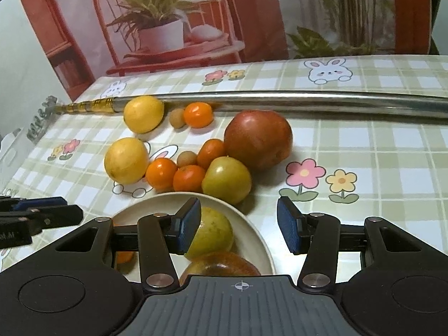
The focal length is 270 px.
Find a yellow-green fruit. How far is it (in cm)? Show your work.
Position in the image: (143, 114)
Edges: (143, 95), (143, 133)
Size in pixels = 133 − 95 = 38 px
Real size ≈ 5.5 cm
Depth = focal length × real size / size in pixels = 270 × 5.5 / 38 = 39.1 cm
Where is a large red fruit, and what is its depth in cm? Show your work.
Position in the image: (257, 138)
Edges: (223, 140), (292, 140)
Size in pixels = 292 − 223 = 69 px
Real size ≈ 6.9 cm
Depth = focal length × real size / size in pixels = 270 × 6.9 / 69 = 27.0 cm
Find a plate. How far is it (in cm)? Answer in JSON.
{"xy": [250, 245], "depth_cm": 21.0}
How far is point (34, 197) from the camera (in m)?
0.351
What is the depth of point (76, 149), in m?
0.418
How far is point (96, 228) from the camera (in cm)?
8.1
